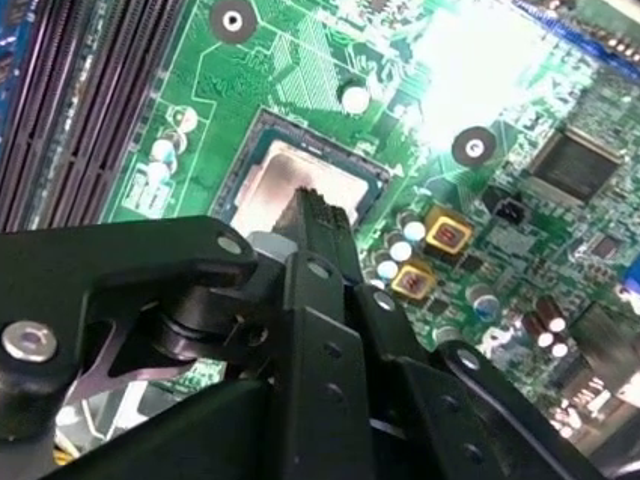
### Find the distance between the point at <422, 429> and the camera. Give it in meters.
About 0.088 m.

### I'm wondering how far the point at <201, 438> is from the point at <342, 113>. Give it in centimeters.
11.5 cm

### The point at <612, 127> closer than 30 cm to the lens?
Yes

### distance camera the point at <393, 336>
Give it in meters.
Close to 0.117 m.

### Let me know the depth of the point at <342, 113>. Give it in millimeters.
The point at <342, 113> sits about 167 mm away.

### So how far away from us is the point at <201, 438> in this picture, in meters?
That's 0.070 m.

